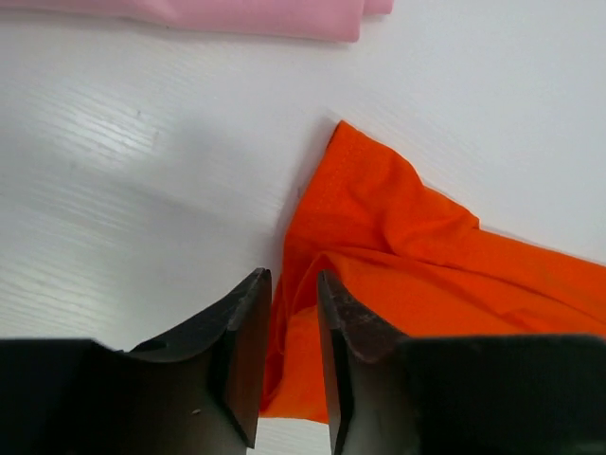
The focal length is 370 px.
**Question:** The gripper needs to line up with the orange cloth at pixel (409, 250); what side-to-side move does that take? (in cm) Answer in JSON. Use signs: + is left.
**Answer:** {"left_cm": -7.3}

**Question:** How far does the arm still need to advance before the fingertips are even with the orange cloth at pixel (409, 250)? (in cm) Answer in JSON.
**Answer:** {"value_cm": 5.9}

